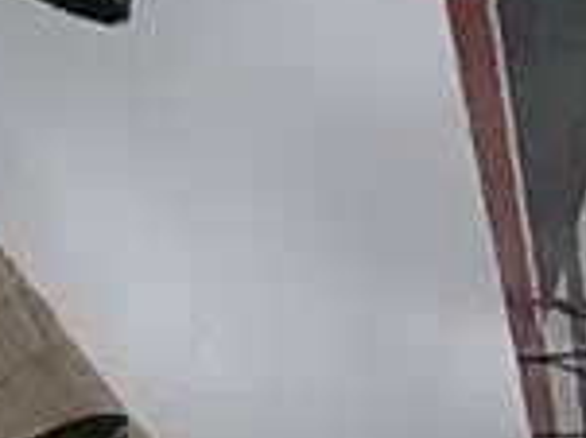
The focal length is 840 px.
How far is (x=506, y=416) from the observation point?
86.0cm

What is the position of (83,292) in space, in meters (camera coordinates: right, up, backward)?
(-0.079, -0.029, -0.348)

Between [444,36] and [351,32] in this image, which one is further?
[444,36]

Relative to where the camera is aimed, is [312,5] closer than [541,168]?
Yes

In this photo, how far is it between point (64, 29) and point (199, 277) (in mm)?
131

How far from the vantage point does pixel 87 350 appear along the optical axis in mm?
351

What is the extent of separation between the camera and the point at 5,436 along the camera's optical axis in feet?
1.040

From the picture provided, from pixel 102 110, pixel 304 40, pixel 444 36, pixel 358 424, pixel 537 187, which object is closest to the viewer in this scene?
pixel 102 110

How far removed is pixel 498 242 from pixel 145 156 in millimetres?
3280

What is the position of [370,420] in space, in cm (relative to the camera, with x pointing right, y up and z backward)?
(5.5, -13.8, -57.5)

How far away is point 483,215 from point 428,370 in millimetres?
176

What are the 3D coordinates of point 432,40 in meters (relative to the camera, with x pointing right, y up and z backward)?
(0.109, 0.139, -0.644)

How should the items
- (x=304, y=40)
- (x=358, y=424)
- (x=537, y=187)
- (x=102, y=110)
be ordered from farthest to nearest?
1. (x=537, y=187)
2. (x=358, y=424)
3. (x=304, y=40)
4. (x=102, y=110)

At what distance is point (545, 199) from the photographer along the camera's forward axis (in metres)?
4.126

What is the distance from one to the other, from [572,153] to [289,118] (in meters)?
4.384

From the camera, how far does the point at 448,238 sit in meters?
0.688

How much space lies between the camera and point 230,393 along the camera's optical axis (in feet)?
1.428

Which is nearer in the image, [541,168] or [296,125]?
[296,125]

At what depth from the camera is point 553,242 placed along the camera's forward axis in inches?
168.89

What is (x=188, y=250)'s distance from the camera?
0.401 m

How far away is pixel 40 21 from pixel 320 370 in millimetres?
271

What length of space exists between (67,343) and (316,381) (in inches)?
8.19

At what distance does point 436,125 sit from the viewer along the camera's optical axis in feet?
2.153
